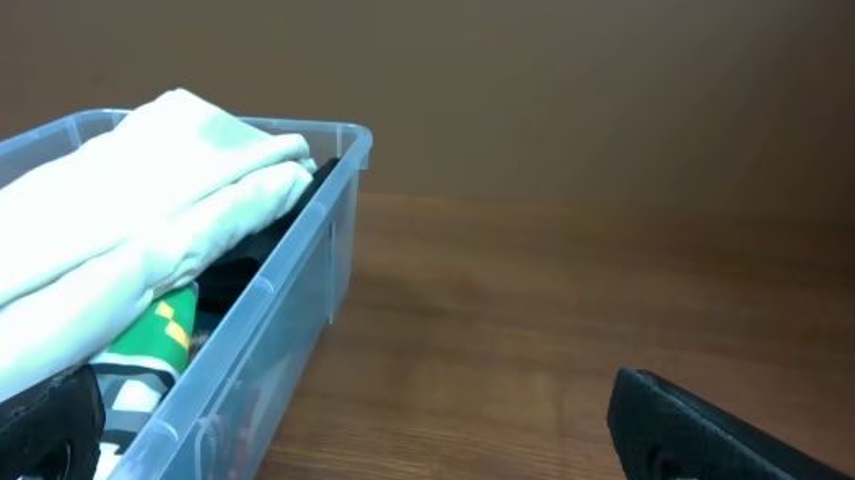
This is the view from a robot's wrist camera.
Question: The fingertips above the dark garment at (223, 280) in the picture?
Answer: No.

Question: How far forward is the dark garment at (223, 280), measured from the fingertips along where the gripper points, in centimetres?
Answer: 19.6 cm ahead.

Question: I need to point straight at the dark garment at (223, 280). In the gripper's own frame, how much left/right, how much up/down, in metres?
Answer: Move the gripper 0.089 m to the left and 0.106 m down.

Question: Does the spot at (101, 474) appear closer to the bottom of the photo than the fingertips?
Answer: Yes.

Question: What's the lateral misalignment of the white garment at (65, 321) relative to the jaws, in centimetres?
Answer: I'd say 13.9 cm to the left.

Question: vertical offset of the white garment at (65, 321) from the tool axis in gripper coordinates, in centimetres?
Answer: Go 7.9 cm down.

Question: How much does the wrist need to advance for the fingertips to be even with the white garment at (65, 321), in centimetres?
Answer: Still 12.1 cm.

